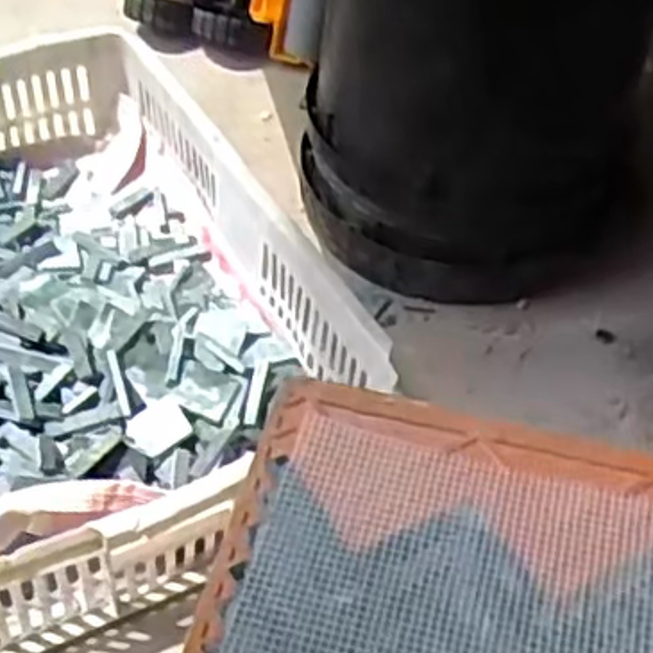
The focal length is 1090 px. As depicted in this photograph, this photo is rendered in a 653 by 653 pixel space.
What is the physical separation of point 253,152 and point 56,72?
0.230m

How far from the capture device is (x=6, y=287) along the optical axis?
3.062ft

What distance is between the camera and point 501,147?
0.983 m

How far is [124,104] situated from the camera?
3.619 feet

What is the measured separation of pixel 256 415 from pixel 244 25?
1.757 feet

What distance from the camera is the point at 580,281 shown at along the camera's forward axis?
1068 millimetres

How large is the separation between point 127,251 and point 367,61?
0.930 feet

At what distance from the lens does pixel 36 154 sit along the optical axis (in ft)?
3.562

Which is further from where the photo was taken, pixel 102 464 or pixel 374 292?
pixel 374 292

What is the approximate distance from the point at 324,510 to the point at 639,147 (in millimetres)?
710

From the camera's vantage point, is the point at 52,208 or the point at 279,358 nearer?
the point at 279,358

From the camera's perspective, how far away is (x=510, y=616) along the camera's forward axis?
1.570ft

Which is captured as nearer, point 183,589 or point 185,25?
point 183,589

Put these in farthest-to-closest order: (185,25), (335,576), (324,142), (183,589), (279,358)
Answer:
(185,25)
(324,142)
(279,358)
(183,589)
(335,576)

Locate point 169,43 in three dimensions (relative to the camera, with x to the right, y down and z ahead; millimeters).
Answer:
(-178, -318, 1245)

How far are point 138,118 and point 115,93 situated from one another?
33 millimetres

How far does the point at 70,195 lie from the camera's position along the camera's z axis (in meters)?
1.070

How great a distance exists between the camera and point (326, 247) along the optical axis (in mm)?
1079

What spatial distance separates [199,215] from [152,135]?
11.7cm

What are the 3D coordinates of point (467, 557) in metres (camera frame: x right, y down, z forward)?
(0.064, 0.105, 0.495)

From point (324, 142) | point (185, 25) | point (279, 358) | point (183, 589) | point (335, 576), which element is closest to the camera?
point (335, 576)

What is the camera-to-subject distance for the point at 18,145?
107.8cm

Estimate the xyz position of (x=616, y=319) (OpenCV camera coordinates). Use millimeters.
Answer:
(276, -6, 1055)
